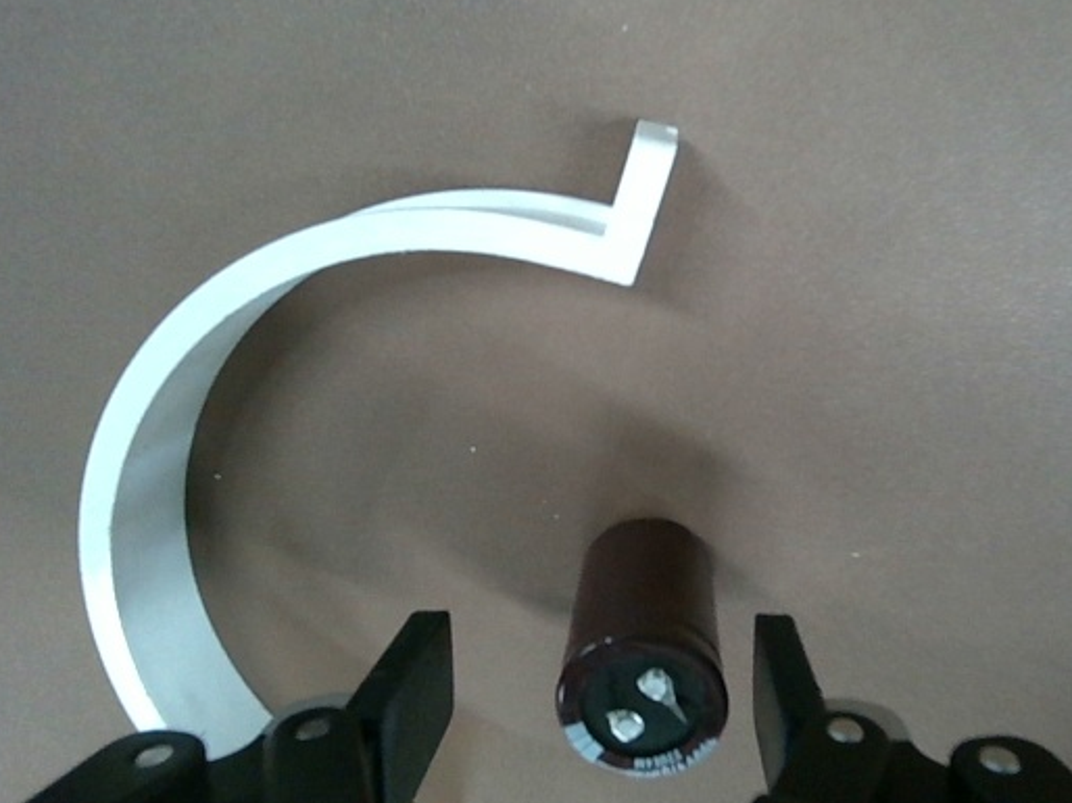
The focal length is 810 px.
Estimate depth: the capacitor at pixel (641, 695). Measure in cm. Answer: 13.6 centimeters from the camera.
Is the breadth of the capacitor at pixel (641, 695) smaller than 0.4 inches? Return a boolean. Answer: false
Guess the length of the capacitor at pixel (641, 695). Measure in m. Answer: I make the capacitor at pixel (641, 695) about 0.051 meters.
